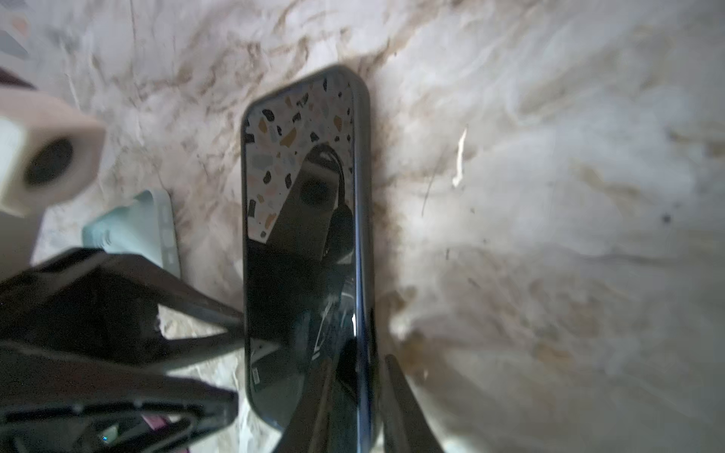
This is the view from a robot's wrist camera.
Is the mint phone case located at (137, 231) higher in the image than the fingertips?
Yes.
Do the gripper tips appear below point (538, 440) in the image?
No.
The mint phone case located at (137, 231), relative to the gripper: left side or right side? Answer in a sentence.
The mint phone case located at (137, 231) lies to the gripper's left.
